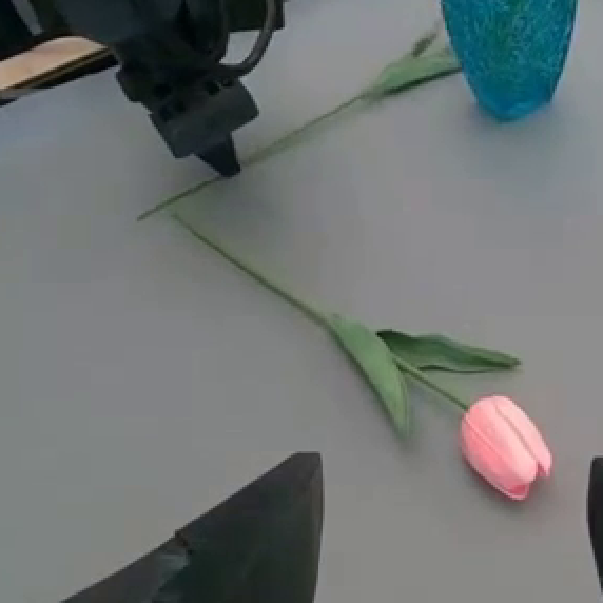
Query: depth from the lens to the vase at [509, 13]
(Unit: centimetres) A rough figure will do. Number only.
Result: 40
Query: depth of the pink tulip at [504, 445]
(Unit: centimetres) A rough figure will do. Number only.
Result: 30
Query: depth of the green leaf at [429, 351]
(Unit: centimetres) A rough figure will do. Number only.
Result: 36
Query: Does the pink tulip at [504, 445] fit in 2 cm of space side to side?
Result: No.
